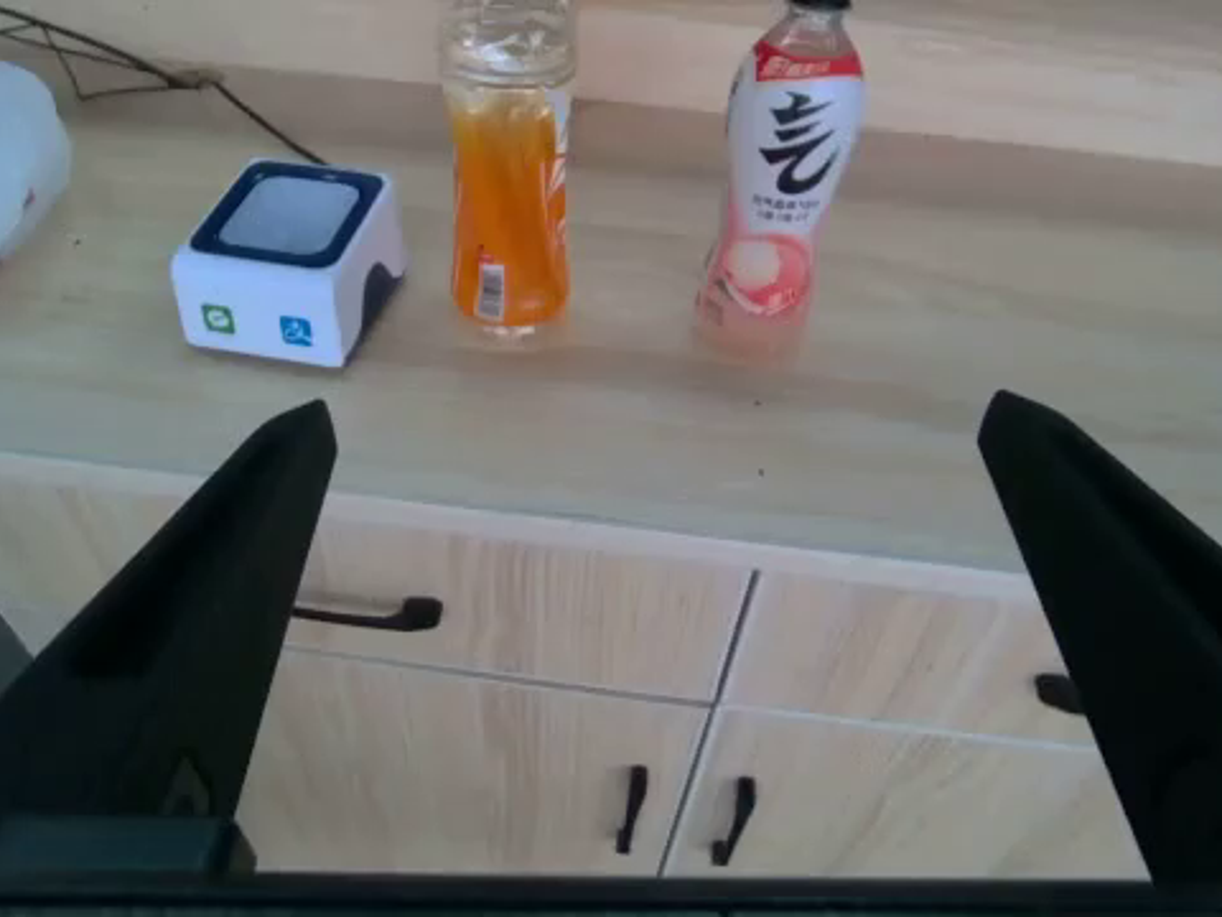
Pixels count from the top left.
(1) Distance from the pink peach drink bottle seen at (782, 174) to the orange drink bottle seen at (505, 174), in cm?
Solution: 13.8
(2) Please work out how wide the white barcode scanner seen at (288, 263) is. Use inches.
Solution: 4.7
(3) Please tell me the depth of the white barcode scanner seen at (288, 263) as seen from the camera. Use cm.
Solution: 44.3
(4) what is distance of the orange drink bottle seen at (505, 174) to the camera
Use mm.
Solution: 422
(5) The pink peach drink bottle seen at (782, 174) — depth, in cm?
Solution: 41.3
